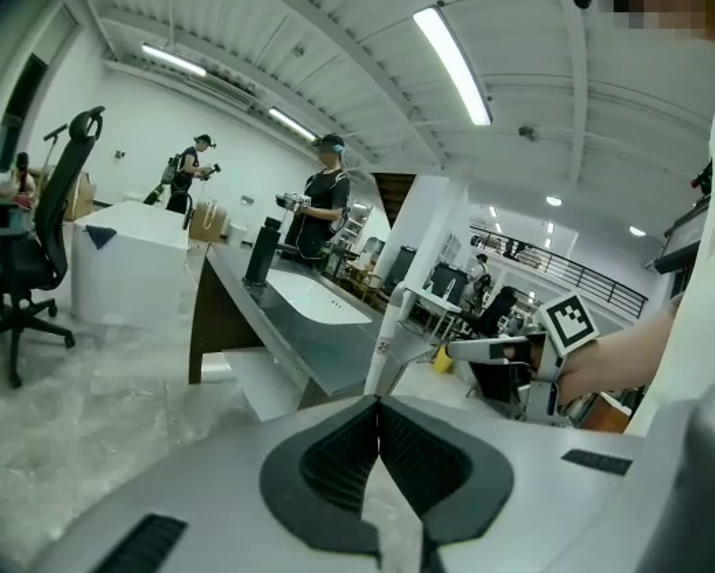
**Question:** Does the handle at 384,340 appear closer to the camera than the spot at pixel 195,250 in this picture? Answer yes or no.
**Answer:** yes

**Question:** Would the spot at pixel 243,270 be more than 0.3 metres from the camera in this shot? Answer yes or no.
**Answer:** yes

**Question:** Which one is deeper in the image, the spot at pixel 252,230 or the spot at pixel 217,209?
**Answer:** the spot at pixel 252,230

